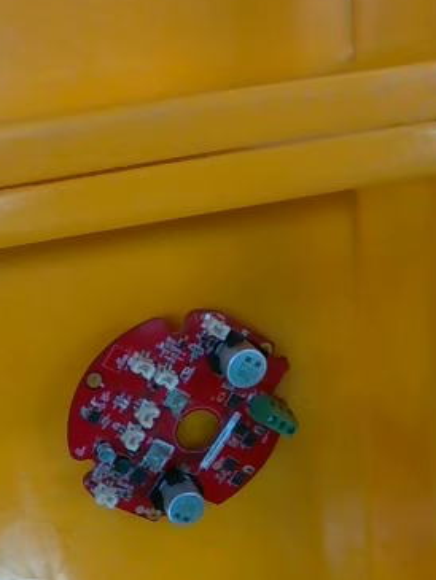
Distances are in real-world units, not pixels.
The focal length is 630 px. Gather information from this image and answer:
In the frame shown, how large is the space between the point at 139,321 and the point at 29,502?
9.1cm

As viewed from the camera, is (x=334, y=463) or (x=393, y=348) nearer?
(x=393, y=348)

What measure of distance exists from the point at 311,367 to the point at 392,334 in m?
0.038

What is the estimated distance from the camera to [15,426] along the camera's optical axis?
0.242m

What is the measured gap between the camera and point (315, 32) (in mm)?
240

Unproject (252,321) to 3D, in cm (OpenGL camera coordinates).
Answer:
(1.3, -1.3, -25.6)

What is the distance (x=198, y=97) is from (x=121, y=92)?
6.6cm

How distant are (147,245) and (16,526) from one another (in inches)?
5.19

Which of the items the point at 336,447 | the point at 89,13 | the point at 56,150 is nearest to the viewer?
the point at 56,150

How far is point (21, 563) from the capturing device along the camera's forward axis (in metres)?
0.255

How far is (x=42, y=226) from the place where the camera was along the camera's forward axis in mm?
170

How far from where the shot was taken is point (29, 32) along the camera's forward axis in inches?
8.57

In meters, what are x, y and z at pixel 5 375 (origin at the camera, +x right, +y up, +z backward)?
(-0.084, -0.034, -0.237)

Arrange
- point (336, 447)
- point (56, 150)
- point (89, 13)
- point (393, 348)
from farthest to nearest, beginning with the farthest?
point (336, 447)
point (393, 348)
point (89, 13)
point (56, 150)

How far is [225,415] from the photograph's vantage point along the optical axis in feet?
0.833

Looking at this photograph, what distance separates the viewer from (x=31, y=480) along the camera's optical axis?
0.814 feet

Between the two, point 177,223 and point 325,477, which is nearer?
point 177,223

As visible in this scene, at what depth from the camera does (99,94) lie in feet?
0.743

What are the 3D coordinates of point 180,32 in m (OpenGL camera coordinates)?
(-0.014, 0.090, -0.229)

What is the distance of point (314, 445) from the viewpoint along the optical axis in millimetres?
275

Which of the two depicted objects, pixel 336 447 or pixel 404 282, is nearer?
pixel 404 282

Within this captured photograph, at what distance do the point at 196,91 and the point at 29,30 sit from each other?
62 mm

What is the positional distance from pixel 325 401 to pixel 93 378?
102 millimetres
